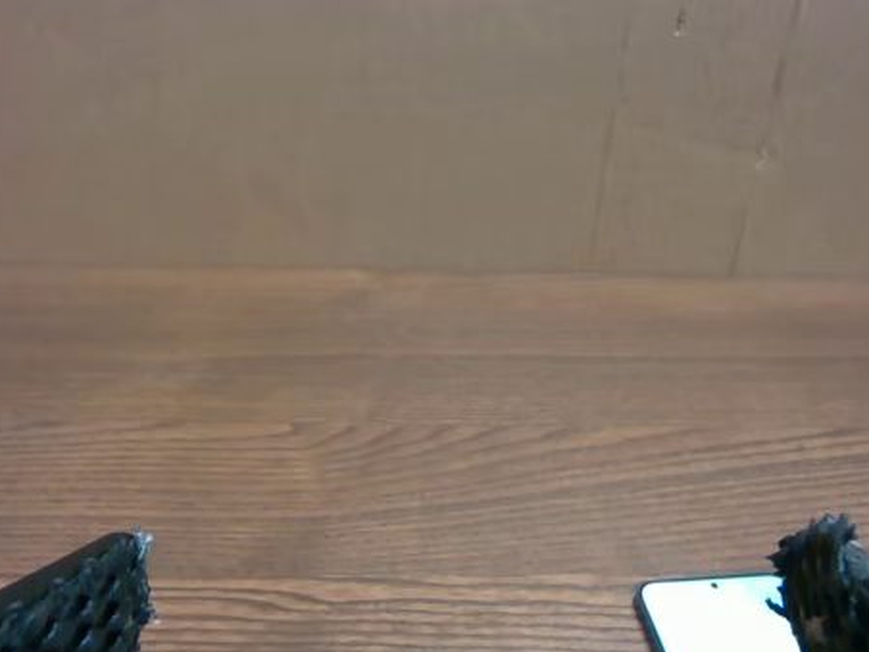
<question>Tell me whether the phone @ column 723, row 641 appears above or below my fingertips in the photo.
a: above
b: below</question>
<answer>b</answer>
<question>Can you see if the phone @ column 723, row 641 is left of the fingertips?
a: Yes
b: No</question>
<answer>b</answer>
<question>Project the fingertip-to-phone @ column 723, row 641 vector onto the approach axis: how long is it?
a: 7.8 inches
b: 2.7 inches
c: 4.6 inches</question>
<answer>c</answer>
